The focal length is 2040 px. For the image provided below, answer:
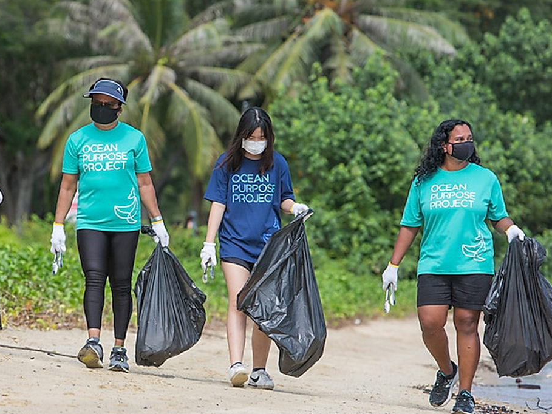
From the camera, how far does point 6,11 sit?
51876 millimetres

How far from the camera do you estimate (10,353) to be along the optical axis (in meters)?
12.4

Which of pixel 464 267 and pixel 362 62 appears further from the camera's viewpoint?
pixel 362 62

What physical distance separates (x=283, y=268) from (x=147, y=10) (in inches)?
1486

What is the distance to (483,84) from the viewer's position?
49.5 meters

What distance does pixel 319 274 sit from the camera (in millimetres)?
32277

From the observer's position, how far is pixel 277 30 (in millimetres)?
49801

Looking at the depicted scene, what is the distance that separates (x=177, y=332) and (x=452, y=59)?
36753mm

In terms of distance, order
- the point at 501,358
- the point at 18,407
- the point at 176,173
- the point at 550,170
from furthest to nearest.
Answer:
the point at 176,173
the point at 550,170
the point at 501,358
the point at 18,407

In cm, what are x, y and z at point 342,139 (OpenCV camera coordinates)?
(122, -122, 3717)

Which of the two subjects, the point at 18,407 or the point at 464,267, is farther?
the point at 464,267

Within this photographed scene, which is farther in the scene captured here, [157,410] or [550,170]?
[550,170]

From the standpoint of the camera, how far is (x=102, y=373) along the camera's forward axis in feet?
37.3

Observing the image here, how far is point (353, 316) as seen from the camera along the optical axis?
27707 millimetres

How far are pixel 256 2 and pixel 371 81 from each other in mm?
10630

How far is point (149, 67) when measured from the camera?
1939 inches

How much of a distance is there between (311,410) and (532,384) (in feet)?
23.1

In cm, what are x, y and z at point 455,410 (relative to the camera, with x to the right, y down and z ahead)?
(100, 113, 1133)

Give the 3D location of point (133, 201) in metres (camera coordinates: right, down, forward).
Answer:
(-0.83, -0.03, 11.90)

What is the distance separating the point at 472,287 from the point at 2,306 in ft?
22.5

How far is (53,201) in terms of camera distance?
64965 millimetres

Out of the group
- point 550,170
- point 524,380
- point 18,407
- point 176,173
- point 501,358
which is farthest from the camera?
point 176,173

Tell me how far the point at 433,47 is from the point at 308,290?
34753 mm
